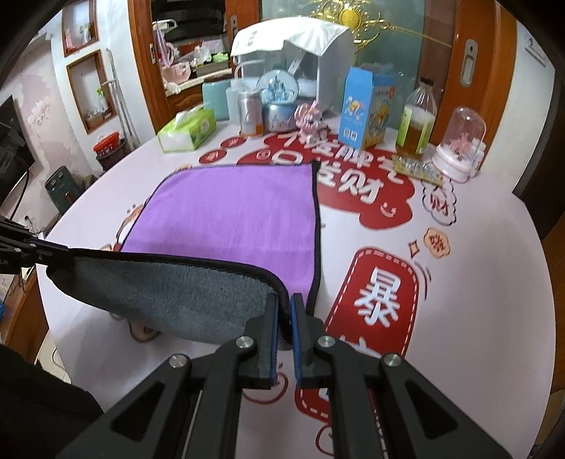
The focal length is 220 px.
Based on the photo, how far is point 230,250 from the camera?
0.261m

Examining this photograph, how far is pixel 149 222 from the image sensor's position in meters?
0.296

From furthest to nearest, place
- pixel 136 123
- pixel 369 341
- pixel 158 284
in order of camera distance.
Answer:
pixel 136 123, pixel 369 341, pixel 158 284

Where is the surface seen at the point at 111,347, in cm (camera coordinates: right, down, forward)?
(-21.4, 13.0, 18.0)

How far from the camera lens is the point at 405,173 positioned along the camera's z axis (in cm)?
36.4

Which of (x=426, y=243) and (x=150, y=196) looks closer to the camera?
(x=426, y=243)

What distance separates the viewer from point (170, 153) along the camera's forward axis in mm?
439

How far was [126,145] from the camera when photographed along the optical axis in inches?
41.80

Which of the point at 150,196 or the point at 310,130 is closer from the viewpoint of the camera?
the point at 150,196

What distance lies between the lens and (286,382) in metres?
0.174

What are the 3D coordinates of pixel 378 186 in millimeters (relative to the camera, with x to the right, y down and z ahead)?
(166, -99, 343)

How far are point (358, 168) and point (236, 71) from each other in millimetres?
389

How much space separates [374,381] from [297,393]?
13.9cm

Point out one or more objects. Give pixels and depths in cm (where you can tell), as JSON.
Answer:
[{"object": "blue carton", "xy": [367, 106], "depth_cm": 33.1}, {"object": "bottle", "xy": [417, 120], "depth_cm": 33.0}, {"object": "green tissue box", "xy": [187, 131], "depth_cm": 39.3}, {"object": "glass dome", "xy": [461, 145]}, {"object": "metal can", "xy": [249, 113], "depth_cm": 40.1}, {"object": "grey underside", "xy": [170, 290], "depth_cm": 16.3}]

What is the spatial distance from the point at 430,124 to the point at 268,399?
535 mm

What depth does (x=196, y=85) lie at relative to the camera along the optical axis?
46.05 inches

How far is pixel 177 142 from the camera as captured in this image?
0.416 m

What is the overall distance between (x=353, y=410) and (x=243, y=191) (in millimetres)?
322
